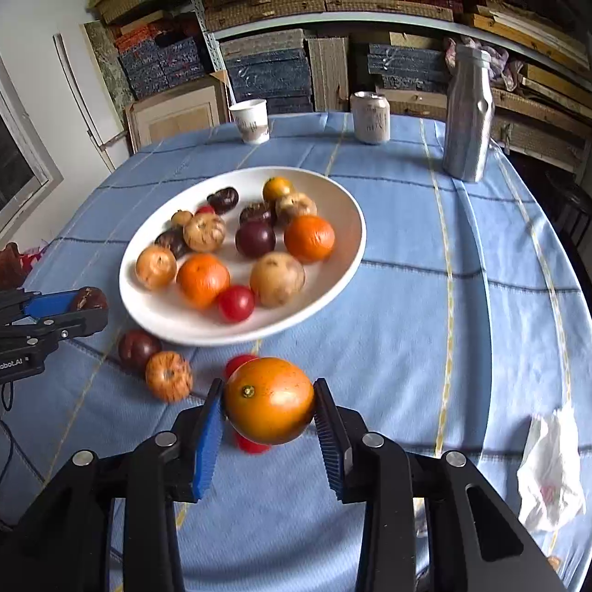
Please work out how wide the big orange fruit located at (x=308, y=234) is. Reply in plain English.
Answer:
For the big orange fruit located at (x=308, y=234), the width is 4.5 centimetres.
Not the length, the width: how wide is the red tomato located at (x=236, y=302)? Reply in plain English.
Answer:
Side to side, the width of the red tomato located at (x=236, y=302) is about 3.0 centimetres.
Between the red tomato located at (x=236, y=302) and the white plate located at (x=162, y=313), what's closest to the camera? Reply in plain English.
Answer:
Of the two, the red tomato located at (x=236, y=302) and the white plate located at (x=162, y=313), the one nearest the camera is the red tomato.
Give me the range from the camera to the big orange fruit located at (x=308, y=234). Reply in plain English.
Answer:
The big orange fruit located at (x=308, y=234) has a depth from the camera of 23.7 centimetres.
